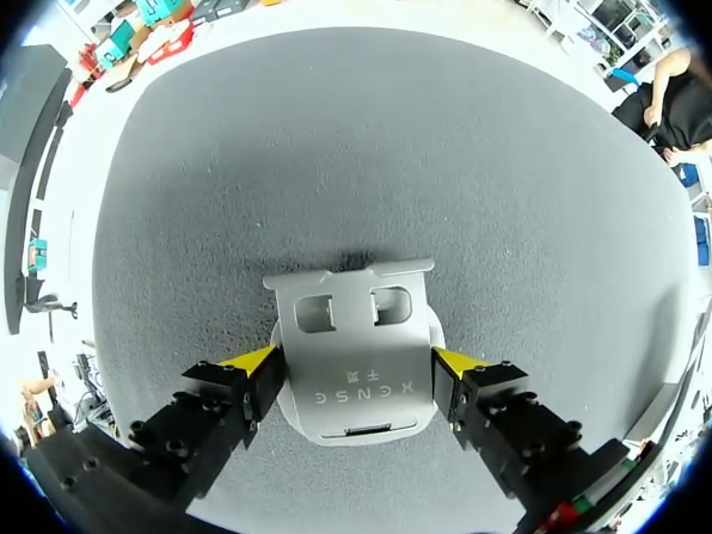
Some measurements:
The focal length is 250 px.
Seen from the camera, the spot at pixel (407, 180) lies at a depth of 115mm.
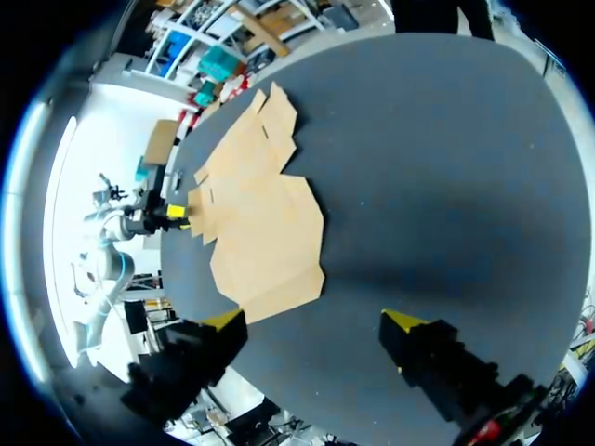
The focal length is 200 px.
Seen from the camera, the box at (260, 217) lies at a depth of 290mm.
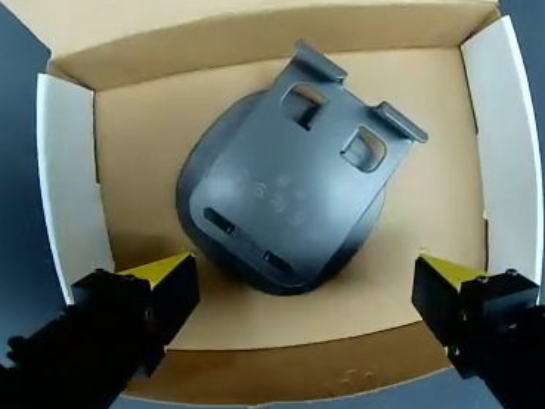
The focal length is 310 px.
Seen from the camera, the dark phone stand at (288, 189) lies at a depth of 110mm.
